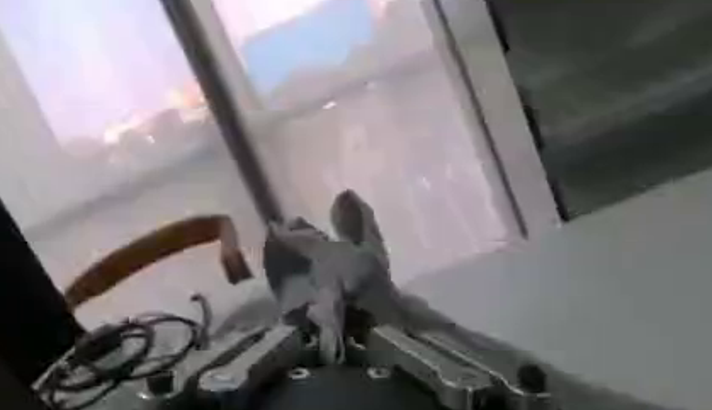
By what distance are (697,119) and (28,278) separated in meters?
1.512

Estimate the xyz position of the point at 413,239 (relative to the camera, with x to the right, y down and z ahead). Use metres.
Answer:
(0.178, 0.107, 1.833)

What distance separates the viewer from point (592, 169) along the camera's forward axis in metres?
1.502

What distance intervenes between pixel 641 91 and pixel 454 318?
0.827 m

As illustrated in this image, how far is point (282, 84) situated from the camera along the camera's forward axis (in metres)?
1.706

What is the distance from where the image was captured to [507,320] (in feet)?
1.679

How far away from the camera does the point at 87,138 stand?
1.753 metres

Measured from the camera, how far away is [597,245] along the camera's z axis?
0.567 m

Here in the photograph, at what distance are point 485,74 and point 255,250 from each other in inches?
39.59

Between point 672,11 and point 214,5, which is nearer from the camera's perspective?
point 672,11

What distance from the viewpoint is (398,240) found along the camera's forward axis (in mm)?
1836

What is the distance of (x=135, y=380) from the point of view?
0.674 m

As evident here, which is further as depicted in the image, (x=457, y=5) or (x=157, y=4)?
(x=157, y=4)

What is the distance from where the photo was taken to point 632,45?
1.453m

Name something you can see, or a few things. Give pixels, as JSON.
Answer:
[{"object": "grey shirt", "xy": [318, 261]}]

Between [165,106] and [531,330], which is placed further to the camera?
[165,106]

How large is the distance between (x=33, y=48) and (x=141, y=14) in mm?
380

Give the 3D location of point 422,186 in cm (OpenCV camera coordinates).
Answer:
(20.0, -5.9, 177.6)
